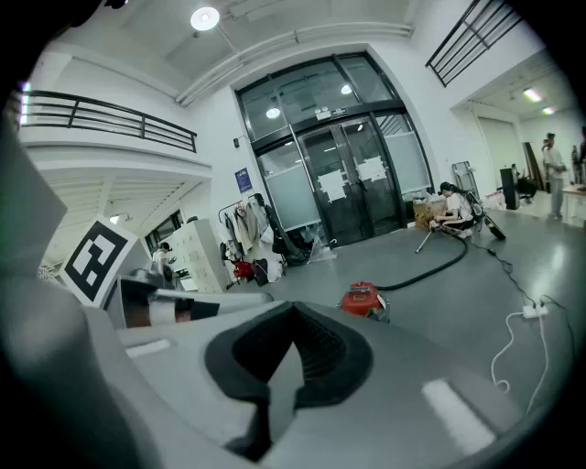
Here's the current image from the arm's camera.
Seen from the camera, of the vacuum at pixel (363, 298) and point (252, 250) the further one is point (252, 250).
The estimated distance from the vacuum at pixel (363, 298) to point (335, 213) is 2.22 m.
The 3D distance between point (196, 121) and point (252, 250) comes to 3.62 m.
